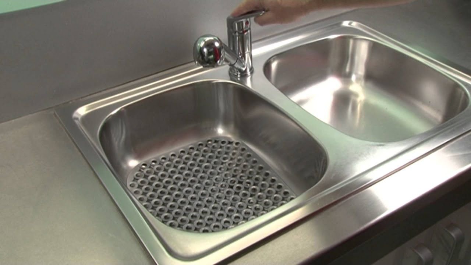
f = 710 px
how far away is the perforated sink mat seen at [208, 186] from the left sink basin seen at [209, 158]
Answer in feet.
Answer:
0.3 ft.
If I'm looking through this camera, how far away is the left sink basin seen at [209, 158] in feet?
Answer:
4.7 ft.
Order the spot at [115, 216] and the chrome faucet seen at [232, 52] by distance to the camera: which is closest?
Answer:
The spot at [115, 216].
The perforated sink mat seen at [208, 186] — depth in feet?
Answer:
4.5 ft.
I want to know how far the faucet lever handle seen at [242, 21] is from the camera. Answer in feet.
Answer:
4.6 ft.
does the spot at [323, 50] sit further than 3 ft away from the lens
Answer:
Yes.
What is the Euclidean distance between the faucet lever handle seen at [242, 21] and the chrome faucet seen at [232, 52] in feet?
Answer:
0.2 ft.
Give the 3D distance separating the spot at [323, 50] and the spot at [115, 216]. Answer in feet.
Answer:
2.2 ft.
